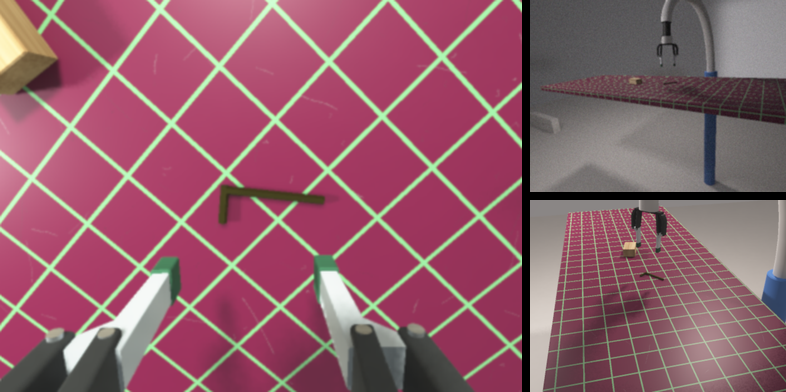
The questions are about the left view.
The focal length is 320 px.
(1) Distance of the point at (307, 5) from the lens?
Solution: Depth: 208 mm.
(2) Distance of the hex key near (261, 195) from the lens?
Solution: Depth: 237 mm.
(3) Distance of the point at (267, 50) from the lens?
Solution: Depth: 216 mm.
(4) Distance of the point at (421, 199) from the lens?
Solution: Depth: 238 mm.
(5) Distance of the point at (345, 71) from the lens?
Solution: Depth: 217 mm.
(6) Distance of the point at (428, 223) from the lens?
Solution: Depth: 243 mm.
